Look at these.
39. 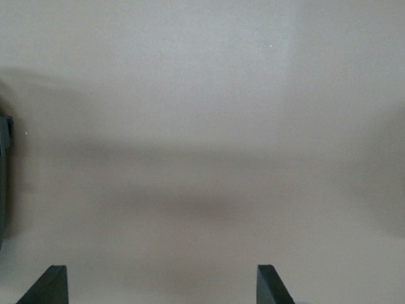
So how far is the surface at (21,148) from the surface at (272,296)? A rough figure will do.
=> 22 inches.
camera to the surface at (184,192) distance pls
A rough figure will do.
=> 22 inches.
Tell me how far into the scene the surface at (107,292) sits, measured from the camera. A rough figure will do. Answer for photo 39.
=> 24 inches.
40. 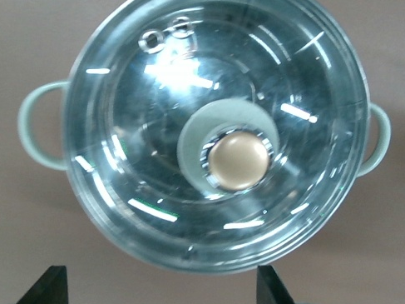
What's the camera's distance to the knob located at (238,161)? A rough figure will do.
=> 8 inches.
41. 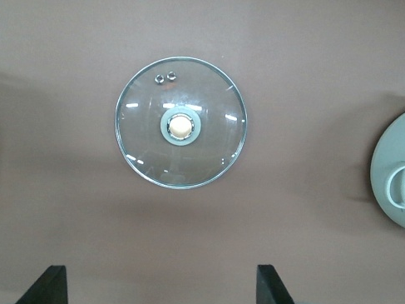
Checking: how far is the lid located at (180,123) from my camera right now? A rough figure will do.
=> 23 inches.
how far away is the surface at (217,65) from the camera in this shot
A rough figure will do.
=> 23 inches.
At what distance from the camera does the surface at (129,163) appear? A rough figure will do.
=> 23 inches.
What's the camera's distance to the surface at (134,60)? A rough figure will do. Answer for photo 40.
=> 10 inches.
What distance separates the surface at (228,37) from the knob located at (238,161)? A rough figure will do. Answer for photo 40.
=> 6 inches.
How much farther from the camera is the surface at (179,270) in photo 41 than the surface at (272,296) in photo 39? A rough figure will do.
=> 20 inches.
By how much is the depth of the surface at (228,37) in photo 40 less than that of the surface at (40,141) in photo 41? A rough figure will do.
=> 11 inches.
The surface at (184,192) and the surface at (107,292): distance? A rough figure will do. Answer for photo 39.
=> 10 inches.
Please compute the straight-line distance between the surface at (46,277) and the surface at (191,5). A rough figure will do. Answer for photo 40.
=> 8 inches.
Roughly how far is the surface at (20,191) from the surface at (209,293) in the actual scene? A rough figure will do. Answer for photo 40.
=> 11 inches.
